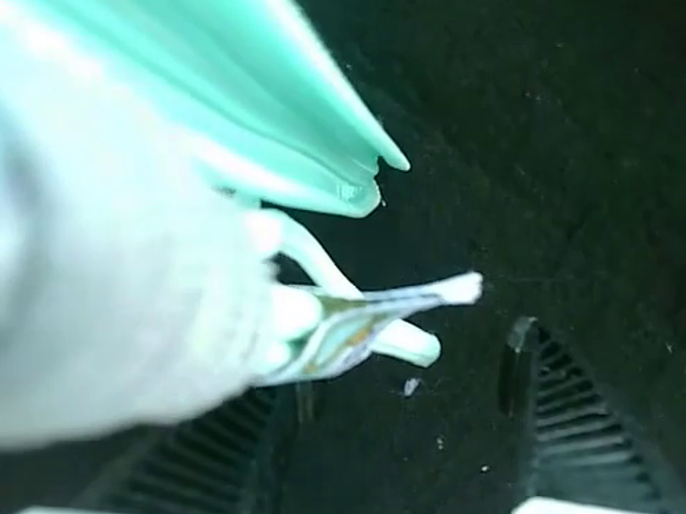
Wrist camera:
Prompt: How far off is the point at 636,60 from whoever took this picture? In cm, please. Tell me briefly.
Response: I'd say 20.2 cm.

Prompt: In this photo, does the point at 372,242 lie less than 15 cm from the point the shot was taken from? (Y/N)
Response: N

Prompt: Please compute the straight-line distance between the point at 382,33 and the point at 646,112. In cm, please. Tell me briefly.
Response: About 9.2 cm apart.

